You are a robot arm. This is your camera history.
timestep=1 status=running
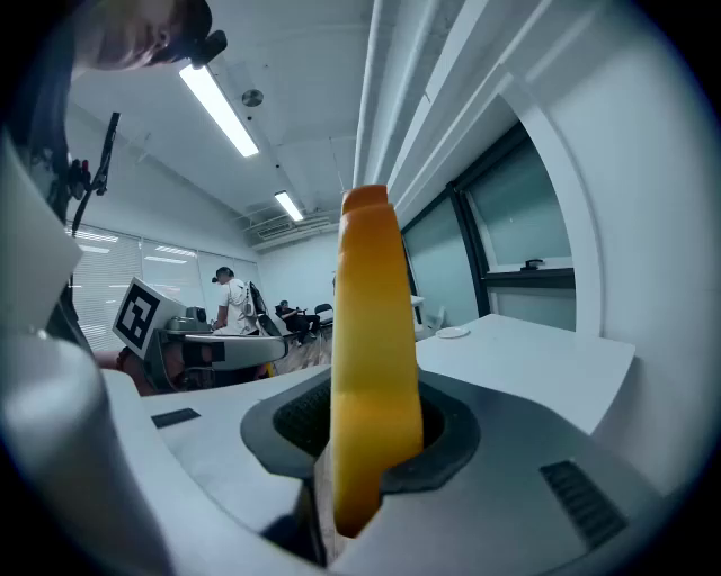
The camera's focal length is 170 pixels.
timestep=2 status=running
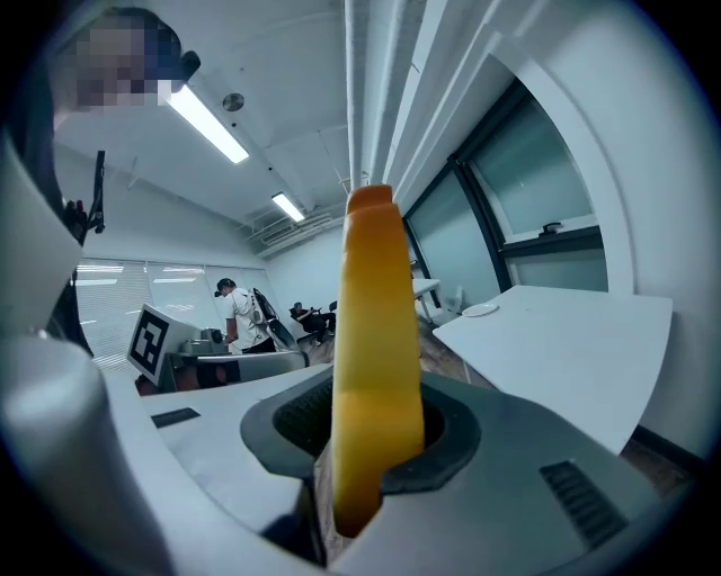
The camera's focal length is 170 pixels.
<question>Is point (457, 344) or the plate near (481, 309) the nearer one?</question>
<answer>Point (457, 344)</answer>
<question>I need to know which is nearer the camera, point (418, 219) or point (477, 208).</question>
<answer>Point (477, 208)</answer>
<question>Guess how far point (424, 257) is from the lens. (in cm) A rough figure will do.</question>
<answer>279 centimetres</answer>
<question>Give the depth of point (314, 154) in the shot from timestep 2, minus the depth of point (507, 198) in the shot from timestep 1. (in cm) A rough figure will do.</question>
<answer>146 centimetres</answer>
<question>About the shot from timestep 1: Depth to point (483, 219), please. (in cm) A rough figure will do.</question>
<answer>112 centimetres</answer>
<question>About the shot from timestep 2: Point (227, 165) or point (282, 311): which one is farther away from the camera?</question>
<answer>Point (282, 311)</answer>
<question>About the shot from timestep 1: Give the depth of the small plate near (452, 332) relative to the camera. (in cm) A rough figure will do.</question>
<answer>84 centimetres</answer>
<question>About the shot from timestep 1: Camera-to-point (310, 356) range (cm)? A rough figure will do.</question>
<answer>300 centimetres</answer>
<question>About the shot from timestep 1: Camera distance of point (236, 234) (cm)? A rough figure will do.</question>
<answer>341 centimetres</answer>
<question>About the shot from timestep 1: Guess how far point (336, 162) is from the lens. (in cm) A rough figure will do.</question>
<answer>255 centimetres</answer>
